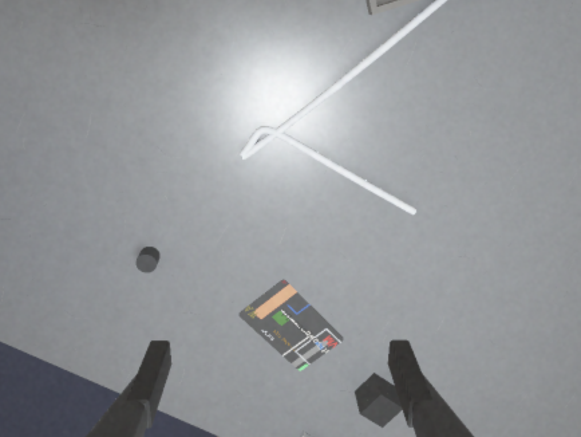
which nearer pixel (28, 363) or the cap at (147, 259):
the cap at (147, 259)
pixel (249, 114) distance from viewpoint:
36.6 cm
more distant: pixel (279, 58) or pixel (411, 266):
pixel (411, 266)
